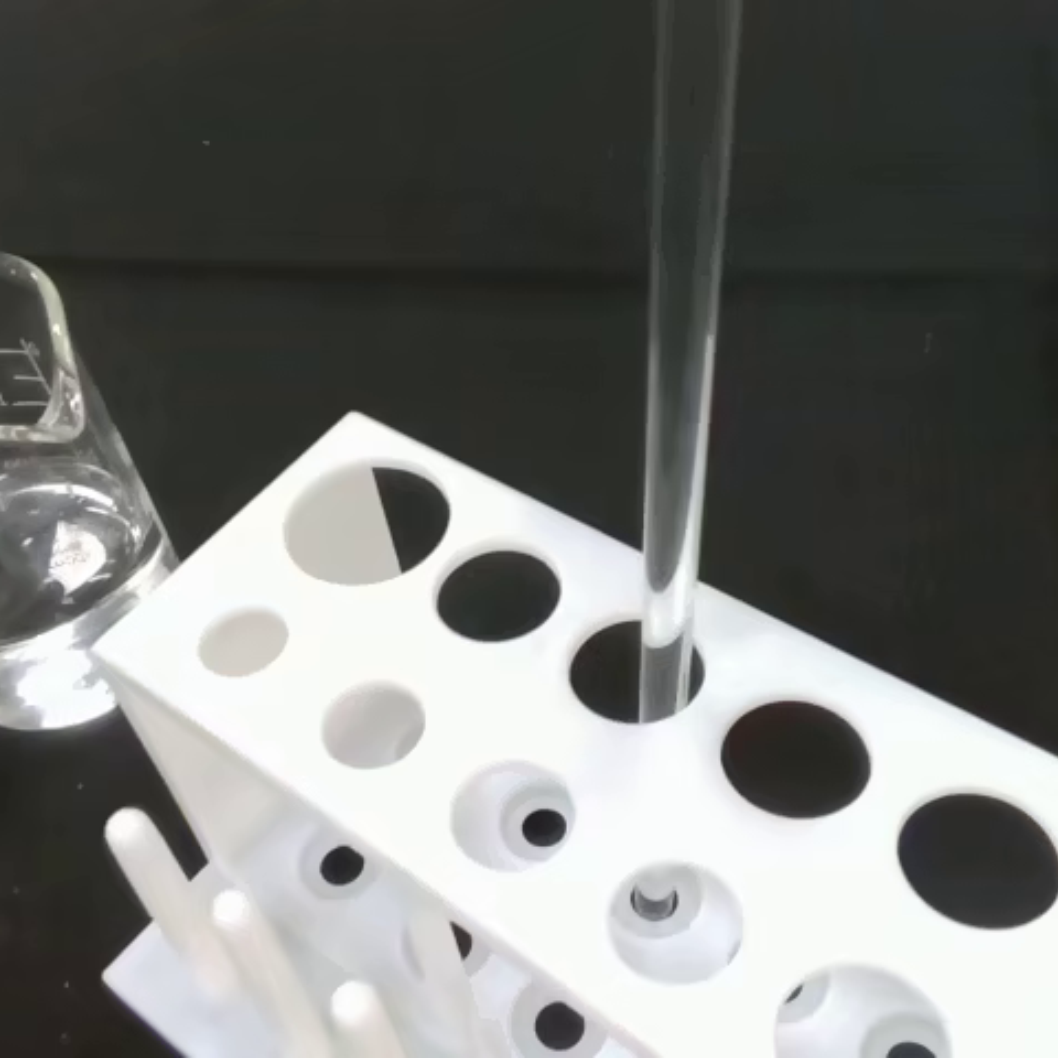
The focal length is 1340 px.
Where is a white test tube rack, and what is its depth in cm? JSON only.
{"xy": [389, 776], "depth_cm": 20.9}
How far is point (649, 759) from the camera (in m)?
0.205
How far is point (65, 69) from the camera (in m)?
0.552
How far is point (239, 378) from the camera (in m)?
0.412
